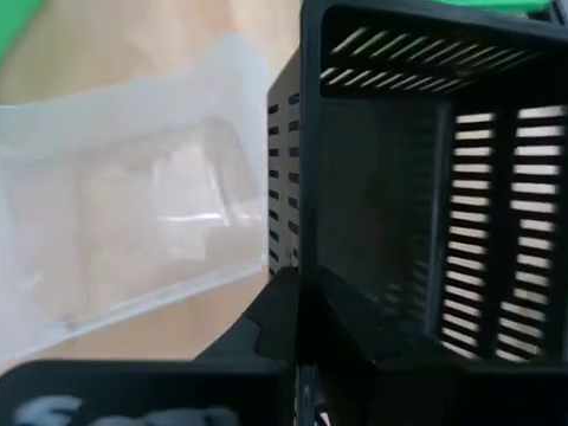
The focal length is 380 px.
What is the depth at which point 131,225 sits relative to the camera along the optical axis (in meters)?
0.26

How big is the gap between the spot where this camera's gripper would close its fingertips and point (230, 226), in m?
0.17

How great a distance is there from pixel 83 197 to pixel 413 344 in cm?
25.4

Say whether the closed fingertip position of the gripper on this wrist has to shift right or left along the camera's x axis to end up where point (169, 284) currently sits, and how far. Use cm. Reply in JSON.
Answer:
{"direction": "left", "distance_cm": 8.3}

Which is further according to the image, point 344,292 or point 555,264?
point 555,264

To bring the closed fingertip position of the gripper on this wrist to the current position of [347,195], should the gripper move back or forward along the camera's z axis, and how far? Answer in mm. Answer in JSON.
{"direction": "forward", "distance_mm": 51}

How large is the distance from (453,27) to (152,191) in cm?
21.9

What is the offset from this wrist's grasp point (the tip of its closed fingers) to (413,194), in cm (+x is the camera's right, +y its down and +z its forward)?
(5.1, -2.7, 5.9)

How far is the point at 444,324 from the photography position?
17.2 centimetres

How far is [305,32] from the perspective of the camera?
0.293ft

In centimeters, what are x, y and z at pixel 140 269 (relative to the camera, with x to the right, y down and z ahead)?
(-9.8, 3.8, 25.7)

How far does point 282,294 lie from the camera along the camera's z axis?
0.278 ft

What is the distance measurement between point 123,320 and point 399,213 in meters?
0.19

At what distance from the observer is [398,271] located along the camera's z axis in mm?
167

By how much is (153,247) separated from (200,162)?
7.1cm

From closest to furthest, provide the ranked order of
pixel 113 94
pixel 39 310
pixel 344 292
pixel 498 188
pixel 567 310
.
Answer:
pixel 344 292 < pixel 567 310 < pixel 498 188 < pixel 39 310 < pixel 113 94

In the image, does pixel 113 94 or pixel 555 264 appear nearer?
pixel 555 264

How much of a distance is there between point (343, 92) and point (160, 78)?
18.7 centimetres

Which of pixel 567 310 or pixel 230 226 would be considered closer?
pixel 567 310

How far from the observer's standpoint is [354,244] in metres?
0.16

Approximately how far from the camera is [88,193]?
259 mm

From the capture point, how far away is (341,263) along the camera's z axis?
161 mm

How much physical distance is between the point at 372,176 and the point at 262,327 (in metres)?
0.11

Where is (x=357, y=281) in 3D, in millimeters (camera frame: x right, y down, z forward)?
(31, 29, 163)

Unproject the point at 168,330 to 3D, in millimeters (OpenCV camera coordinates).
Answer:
(-78, 79, 253)

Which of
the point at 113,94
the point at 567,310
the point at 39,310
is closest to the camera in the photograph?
the point at 567,310

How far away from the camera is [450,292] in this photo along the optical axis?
171 mm
